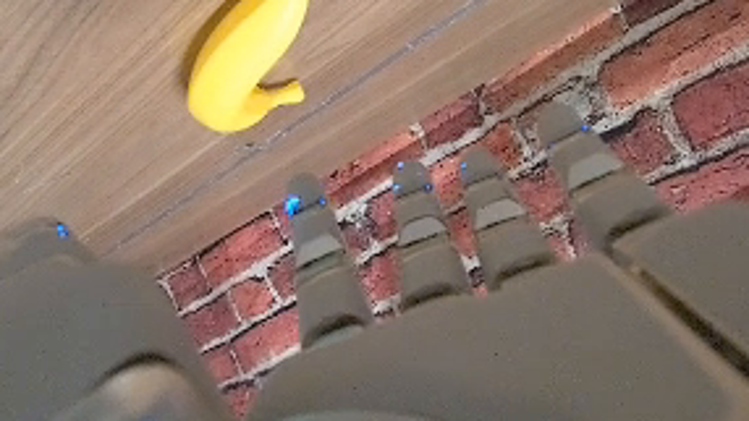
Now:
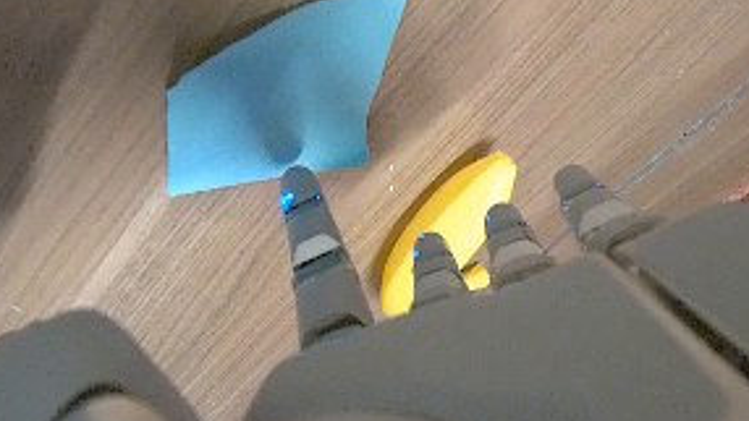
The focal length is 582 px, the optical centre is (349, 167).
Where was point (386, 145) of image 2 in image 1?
out of view
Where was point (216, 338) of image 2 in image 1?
[13, 119]
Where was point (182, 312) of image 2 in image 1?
out of view
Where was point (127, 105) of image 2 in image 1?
out of view
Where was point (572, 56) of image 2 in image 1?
out of view
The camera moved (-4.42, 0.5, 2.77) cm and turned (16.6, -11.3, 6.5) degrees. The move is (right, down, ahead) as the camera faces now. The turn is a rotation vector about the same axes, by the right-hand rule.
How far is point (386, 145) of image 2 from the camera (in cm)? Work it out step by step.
In image 1: out of view, so can't triangulate
Depth by eye ≈ 25.1 cm
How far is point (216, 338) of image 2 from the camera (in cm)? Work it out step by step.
In image 1: (13, 119)
Lens distortion: small, but non-square pixels can throw off triangulation
Depth by eye ≈ 32.3 cm
